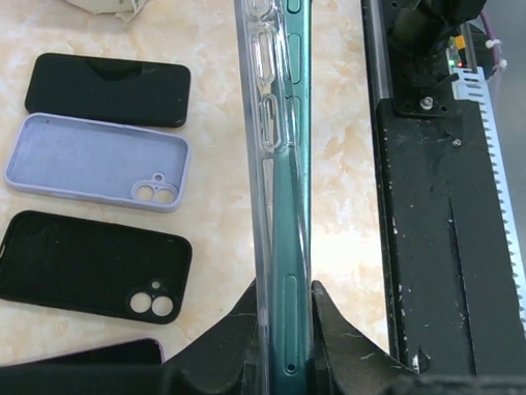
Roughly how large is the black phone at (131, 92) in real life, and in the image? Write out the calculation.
True size ≈ 14.7 cm
Endpoints: (30, 83), (187, 97)
Size in pixels = √((187 - 30)² + (97 - 83)²) = 158 px
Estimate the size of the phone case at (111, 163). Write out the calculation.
True size ≈ 15.3 cm
Endpoints: (13, 149), (185, 175)
Size in pixels = √((185 - 13)² + (175 - 149)²) = 174 px
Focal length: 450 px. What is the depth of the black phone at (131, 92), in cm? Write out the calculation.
Depth = focal length · true size / size in pixels = 450 · 14.7 / 158 = 41.9 cm
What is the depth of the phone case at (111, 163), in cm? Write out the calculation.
Depth = focal length · true size / size in pixels = 450 · 15.3 / 174 = 39.6 cm
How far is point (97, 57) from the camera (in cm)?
43.7
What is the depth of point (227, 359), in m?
0.083
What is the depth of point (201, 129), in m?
0.435
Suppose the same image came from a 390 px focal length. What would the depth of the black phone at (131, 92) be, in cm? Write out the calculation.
Depth = focal length · true size / size in pixels = 390 · 14.7 / 158 = 36.3 cm
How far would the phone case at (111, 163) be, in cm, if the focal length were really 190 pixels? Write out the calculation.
Depth = focal length · true size / size in pixels = 190 · 15.3 / 174 = 16.7 cm
